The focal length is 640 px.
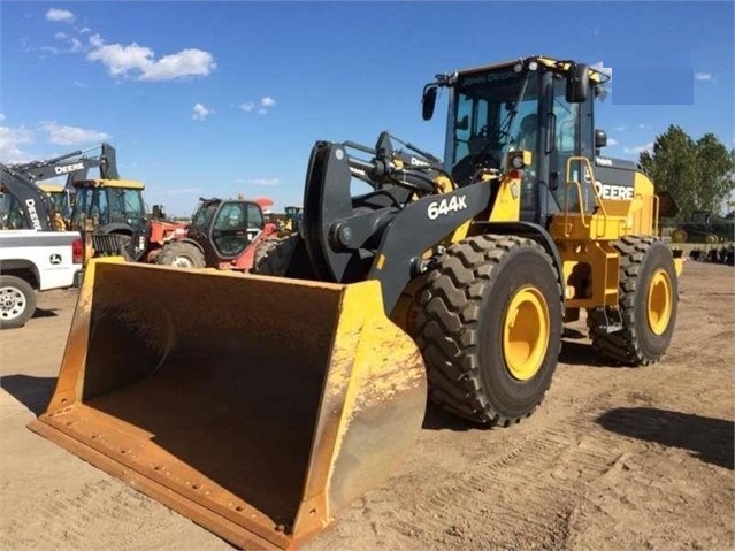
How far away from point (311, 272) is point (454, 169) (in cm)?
203

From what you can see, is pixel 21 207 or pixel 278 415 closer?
pixel 278 415

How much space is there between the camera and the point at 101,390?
4602mm

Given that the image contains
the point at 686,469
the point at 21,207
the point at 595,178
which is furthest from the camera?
the point at 21,207

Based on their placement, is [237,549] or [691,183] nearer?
[237,549]

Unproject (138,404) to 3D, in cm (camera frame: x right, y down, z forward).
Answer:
(-156, 88, 438)

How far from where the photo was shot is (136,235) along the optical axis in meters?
15.4

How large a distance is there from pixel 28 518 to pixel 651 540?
303 cm

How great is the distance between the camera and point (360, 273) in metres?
4.30

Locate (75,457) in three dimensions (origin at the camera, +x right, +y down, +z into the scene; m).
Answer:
(-1.78, 1.11, 3.91)

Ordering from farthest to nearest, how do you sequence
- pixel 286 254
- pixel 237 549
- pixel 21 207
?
pixel 21 207 → pixel 286 254 → pixel 237 549

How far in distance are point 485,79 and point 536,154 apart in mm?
887

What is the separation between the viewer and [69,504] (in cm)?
333

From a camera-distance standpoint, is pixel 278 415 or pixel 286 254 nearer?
pixel 278 415

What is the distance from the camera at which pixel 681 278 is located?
56.5ft

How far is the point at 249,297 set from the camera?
3820mm

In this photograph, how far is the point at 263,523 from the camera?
2889 millimetres

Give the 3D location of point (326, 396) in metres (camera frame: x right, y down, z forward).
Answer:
(-0.19, 0.56, 2.97)

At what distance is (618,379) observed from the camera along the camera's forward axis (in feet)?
19.4

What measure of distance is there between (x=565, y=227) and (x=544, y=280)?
1479 millimetres

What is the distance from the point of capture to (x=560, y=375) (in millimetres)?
5996

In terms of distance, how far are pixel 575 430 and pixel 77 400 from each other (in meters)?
3.49

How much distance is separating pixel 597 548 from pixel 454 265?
6.00 feet
